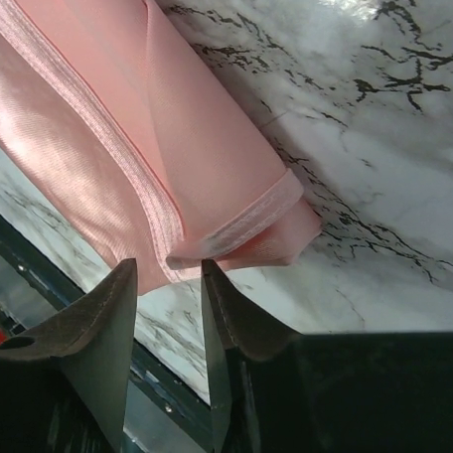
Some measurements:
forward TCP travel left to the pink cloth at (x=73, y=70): 62 mm
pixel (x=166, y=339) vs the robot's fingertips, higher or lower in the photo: lower
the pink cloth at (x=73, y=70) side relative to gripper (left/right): left
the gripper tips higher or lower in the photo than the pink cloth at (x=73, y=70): lower
